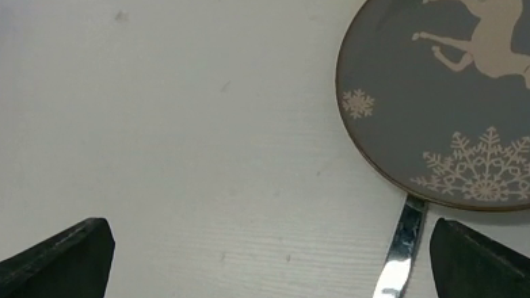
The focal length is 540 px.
Query: Poking the plate @ (499, 72) so it moves toward the image's vertical centre line: right or left side?
Result: right
Query: Were the plate @ (499, 72) exchanged with an item placed at the very middle of the picture, in which direction, right or left, would the item be carried?
Result: right
